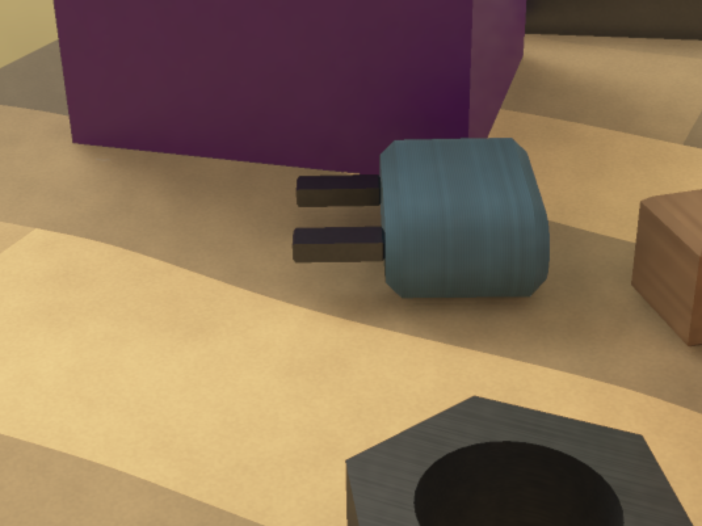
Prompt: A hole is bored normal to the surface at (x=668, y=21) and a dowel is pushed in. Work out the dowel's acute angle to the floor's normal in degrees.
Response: 90

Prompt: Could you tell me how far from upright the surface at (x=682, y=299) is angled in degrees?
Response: 0

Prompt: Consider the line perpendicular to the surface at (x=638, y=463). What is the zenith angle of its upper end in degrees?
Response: 0

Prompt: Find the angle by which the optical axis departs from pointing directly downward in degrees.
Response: 59

